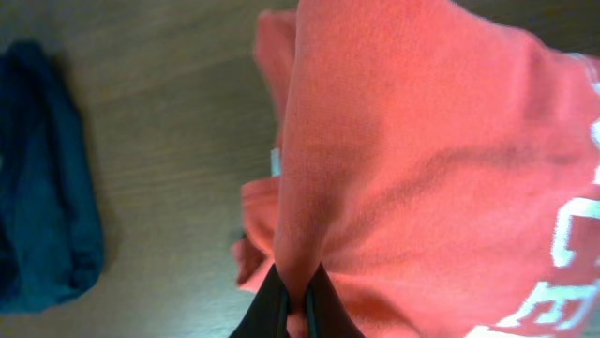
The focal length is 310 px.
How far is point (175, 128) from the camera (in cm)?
27.1
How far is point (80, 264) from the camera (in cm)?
28.1
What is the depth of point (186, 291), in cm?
28.2
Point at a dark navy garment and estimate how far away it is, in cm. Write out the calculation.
Pixel: (51, 230)
Endpoints: (51, 68), (51, 305)
Span in the image = 305 - 68 = 237 px
Physical span ≈ 22.3 cm
Depth = focal length * physical span / span in the image = 310 * 22.3 / 237 = 29.2 cm
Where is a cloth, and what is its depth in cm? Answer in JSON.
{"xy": [411, 201], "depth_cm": 10.5}
